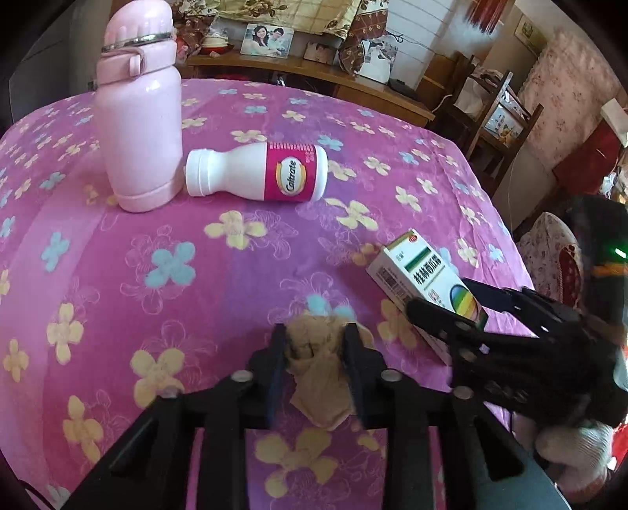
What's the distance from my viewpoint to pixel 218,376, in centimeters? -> About 11.6 cm
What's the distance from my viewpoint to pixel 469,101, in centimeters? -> About 89.8 cm
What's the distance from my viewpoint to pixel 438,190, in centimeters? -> About 31.1 cm
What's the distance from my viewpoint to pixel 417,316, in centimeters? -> About 14.7 cm
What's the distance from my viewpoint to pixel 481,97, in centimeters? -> About 79.9 cm
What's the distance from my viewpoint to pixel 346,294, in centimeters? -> About 16.8 cm
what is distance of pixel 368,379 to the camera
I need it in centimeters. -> About 7.9 cm
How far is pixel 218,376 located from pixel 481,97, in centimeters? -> About 153.9 cm
